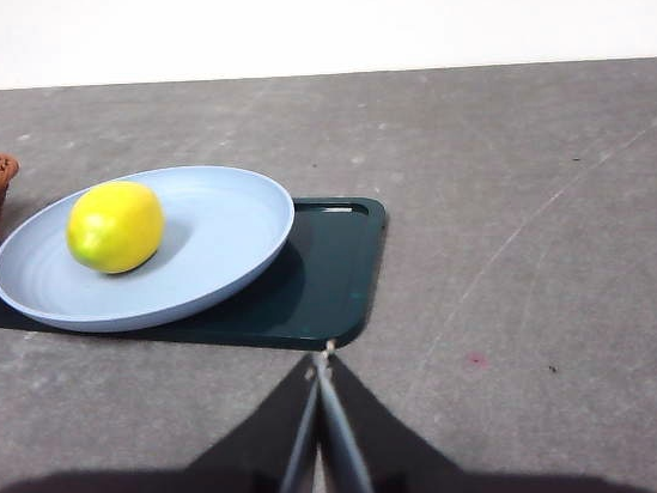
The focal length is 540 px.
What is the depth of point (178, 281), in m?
0.35
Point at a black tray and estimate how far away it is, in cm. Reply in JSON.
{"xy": [311, 299], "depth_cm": 33.2}
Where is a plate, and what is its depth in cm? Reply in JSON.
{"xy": [229, 215], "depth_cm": 40.7}
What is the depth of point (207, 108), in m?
0.66
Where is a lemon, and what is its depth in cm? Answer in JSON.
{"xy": [114, 231], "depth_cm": 33.4}
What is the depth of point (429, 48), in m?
0.69
